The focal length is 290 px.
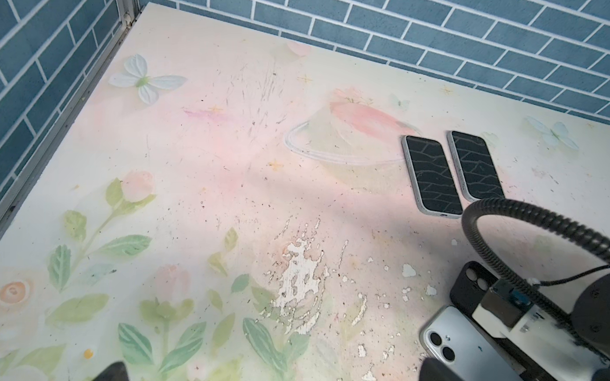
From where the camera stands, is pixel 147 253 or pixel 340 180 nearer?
pixel 147 253

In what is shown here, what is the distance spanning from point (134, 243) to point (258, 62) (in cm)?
39.3

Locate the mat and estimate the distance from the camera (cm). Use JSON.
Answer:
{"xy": [181, 169], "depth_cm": 39.4}

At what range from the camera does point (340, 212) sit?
0.432 meters

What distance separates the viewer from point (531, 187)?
1.939ft

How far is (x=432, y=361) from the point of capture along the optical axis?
9.2 centimetres

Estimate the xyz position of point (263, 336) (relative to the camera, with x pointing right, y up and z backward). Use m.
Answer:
(-0.047, -0.149, -0.313)

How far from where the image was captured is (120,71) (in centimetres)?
46.1

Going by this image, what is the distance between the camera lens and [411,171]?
51.3 cm

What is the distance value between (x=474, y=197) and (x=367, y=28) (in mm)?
376

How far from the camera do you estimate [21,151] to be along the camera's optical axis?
36.8 centimetres

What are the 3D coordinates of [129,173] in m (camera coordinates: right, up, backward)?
(-0.234, 0.021, -0.369)

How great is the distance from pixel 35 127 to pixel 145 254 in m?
0.267

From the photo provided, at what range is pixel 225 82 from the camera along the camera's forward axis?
0.514m

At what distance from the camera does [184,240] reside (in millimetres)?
343

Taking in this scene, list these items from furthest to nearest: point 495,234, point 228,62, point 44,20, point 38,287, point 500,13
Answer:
1. point 500,13
2. point 228,62
3. point 495,234
4. point 44,20
5. point 38,287

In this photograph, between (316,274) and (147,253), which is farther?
(316,274)

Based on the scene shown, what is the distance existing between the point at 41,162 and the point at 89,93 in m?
0.144
